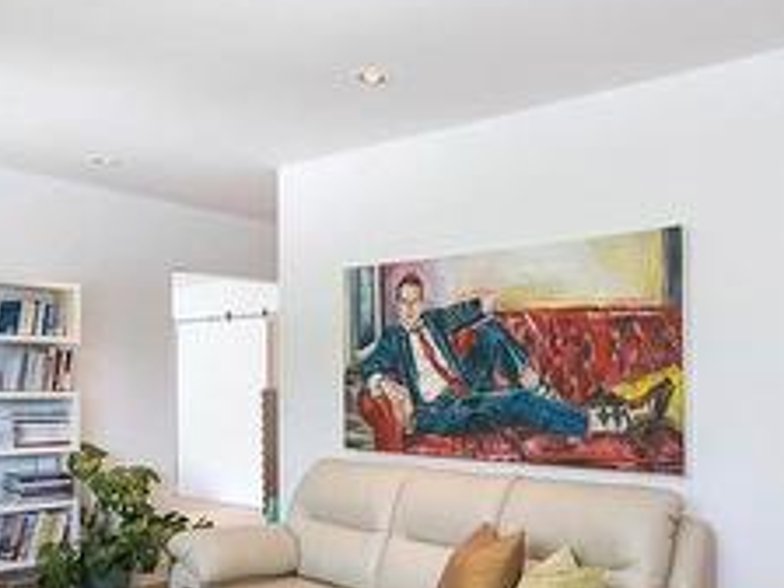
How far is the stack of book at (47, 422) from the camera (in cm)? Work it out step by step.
Edge pixels: (9, 424), (77, 424)
Physical size ≈ 36.4 cm
Size in the image = 77 - 9 = 68 px
Focal length ≈ 790 px
Distance from the camera = focal length * physical size / size in the image = 790 * 36.4 / 68 = 422.9 cm
